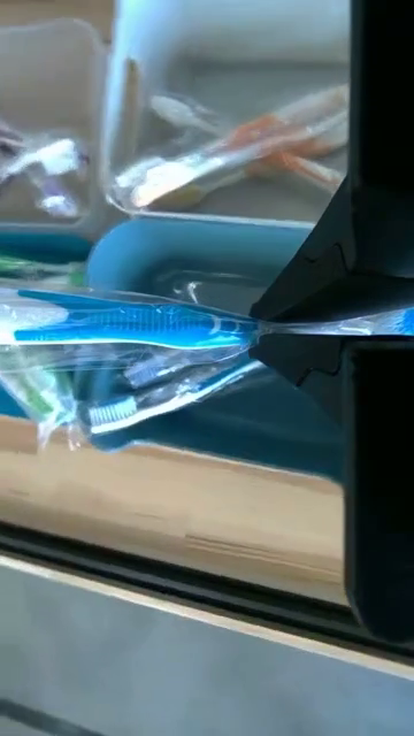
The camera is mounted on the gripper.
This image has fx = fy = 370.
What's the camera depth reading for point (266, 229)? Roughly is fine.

20 cm

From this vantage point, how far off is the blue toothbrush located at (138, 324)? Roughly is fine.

10 cm

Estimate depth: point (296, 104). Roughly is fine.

23 cm

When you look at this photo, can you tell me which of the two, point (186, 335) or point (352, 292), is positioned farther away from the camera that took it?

point (186, 335)

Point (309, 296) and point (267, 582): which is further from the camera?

point (267, 582)

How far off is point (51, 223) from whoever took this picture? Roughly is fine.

24 cm

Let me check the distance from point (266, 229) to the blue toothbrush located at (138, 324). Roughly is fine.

14 cm

